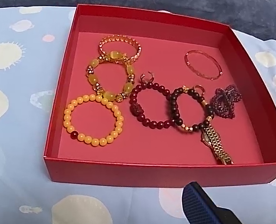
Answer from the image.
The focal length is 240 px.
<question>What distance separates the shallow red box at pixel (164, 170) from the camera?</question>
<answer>18.1 centimetres</answer>
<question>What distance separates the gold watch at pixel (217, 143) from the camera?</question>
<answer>24.9 centimetres</answer>
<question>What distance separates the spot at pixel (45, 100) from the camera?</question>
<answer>25.2 centimetres</answer>
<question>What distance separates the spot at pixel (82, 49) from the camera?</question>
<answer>31.4 centimetres</answer>
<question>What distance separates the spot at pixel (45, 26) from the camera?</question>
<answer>34.5 centimetres</answer>
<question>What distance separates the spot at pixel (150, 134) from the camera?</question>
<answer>24.9 centimetres</answer>
